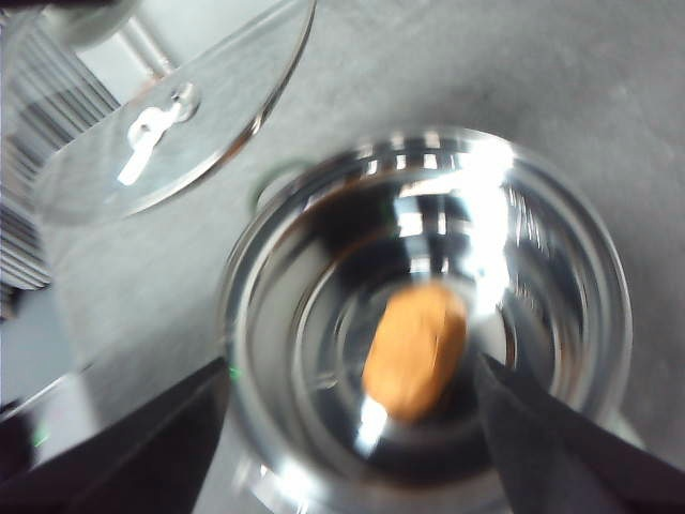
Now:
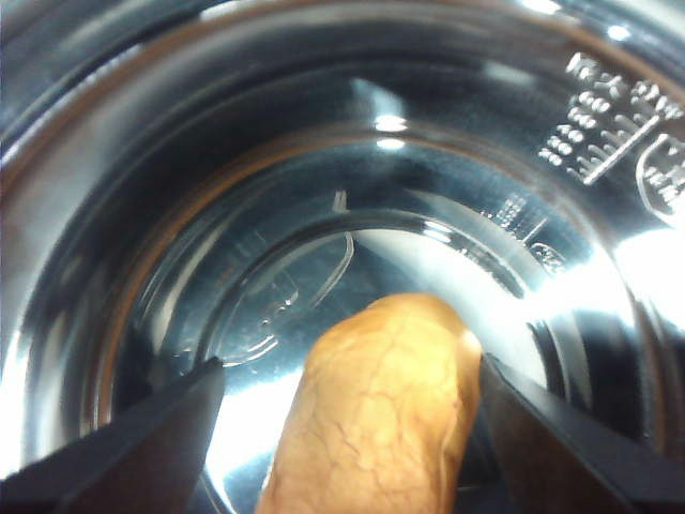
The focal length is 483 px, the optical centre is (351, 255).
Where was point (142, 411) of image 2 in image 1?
on the gripper
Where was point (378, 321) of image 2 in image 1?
[418, 289]
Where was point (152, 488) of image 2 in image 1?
on the gripper
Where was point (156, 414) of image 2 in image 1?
on the gripper
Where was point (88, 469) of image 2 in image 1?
on the gripper
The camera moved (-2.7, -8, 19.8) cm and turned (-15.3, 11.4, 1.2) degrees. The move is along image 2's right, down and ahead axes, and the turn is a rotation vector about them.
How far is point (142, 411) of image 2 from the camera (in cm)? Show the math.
In image 1: it moves with the camera, so can't triangulate
Depth by eye ≈ 9.4 cm
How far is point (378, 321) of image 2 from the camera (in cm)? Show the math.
In image 1: (418, 289)
Lens distortion: small
Corrected for the turn = (418, 289) rotated by (15.3, -11.4, -1.2) degrees = (321, 158)
Parallax in y = 158 - 321 = -163 px
Pixels from centre = 158 - 255 = -97 px
Depth = (focal length · move down - pixels from centre · move ahead) / parallax = (483 · (-8) - (-97) · 19.8) / (-163) = (-3864 - (-1920.6)) / (-163) = -1943.4 / (-163) = 11.9 cm
